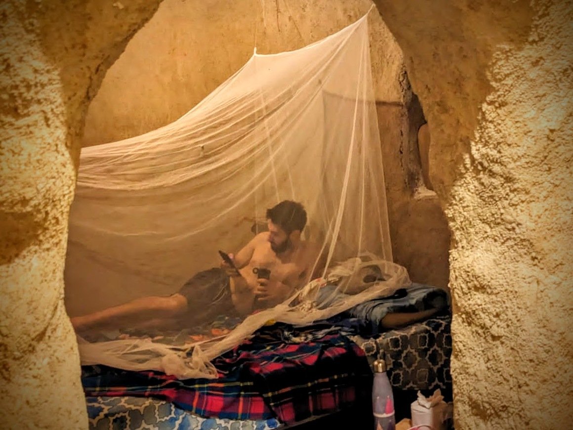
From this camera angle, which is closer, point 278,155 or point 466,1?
point 466,1

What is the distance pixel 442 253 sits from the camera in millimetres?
4066

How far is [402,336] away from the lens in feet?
10.2

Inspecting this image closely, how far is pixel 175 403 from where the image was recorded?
2.39 m

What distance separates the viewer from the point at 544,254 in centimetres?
127

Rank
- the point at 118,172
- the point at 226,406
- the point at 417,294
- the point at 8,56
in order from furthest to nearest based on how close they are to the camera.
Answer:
the point at 417,294, the point at 118,172, the point at 226,406, the point at 8,56

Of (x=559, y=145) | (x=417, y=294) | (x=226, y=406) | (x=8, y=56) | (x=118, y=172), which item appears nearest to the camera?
(x=8, y=56)

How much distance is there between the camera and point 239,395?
252cm

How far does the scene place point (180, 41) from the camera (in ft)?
14.0

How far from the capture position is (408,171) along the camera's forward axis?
4234 millimetres

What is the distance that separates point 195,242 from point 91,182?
635 mm

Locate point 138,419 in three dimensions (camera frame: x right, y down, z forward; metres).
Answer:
(-0.61, 0.84, 2.28)

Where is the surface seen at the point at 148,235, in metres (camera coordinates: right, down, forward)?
(-0.74, 0.11, 2.97)

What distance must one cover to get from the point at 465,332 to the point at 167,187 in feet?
6.57

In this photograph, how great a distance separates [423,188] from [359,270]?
1.09m

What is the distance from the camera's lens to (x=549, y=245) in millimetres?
1266

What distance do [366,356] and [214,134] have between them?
1.49m

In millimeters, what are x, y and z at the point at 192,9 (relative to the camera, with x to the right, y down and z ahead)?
(-725, -1582, 4277)

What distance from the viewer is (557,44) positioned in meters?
1.21

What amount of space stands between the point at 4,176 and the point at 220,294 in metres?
2.08

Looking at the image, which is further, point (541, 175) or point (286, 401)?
point (286, 401)

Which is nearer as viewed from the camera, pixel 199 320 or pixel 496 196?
pixel 496 196

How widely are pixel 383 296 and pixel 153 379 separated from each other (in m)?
1.58
